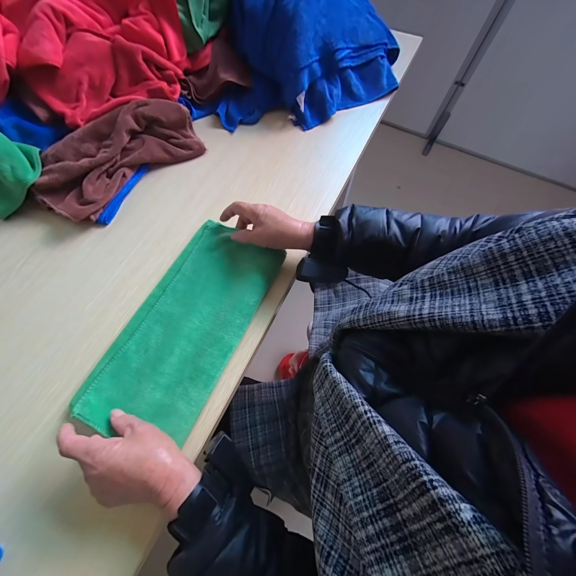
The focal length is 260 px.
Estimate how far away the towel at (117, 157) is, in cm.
48.0
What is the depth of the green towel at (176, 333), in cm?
36.9
